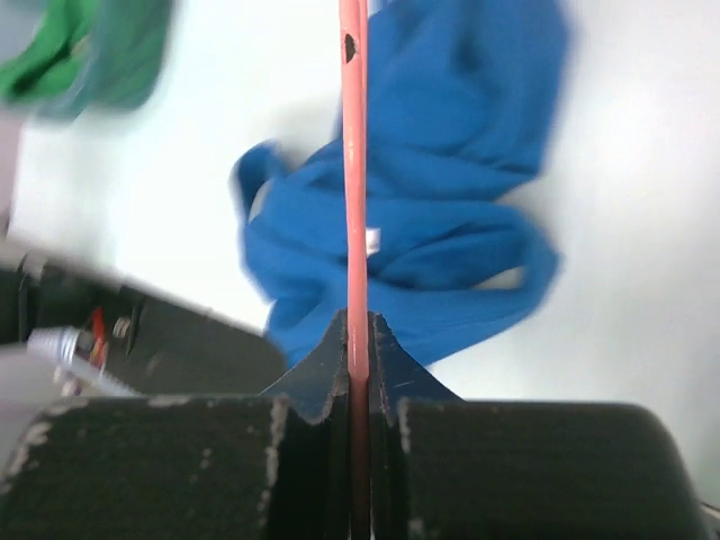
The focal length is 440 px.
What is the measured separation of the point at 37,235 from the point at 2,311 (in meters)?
0.223

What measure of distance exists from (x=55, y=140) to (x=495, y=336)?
608 mm

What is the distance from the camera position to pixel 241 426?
0.034 metres

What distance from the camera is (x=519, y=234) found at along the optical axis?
27.2cm

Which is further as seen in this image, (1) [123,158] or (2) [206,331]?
(1) [123,158]

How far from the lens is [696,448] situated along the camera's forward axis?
0.241 m

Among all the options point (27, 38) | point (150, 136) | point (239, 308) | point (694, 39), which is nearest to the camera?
point (694, 39)

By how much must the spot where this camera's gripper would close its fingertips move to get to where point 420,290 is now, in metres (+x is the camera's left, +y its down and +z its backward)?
(-0.036, -0.005, -0.132)

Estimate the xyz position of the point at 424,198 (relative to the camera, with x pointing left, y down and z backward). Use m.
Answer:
(-0.039, -0.048, -0.287)

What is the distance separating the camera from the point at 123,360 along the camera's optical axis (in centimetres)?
48.2

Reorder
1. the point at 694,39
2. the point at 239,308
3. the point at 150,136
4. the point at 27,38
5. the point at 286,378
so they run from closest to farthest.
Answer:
the point at 286,378 → the point at 694,39 → the point at 239,308 → the point at 150,136 → the point at 27,38

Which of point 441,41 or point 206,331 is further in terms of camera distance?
point 206,331

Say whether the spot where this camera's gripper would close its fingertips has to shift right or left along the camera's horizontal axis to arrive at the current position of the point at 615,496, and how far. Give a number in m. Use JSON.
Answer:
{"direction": "right", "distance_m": 0.019}

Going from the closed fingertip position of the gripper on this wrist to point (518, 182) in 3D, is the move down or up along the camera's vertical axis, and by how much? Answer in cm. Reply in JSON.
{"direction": "up", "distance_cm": 7.4}

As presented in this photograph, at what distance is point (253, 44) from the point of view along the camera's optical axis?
0.405 metres

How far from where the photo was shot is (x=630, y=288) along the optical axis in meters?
0.257

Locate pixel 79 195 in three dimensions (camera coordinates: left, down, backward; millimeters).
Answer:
(356, -97, -542)

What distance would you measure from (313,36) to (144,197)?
25.3cm

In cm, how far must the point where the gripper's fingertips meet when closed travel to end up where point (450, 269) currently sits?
15.1

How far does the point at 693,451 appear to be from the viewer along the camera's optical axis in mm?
241

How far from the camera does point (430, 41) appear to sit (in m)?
0.265

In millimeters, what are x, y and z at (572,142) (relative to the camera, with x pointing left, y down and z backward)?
(-130, -82, -274)

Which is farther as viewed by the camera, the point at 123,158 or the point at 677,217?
the point at 123,158

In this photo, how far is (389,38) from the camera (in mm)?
293

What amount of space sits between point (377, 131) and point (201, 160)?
0.216 metres

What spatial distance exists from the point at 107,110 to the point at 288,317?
1.073 ft

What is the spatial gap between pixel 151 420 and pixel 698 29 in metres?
0.329
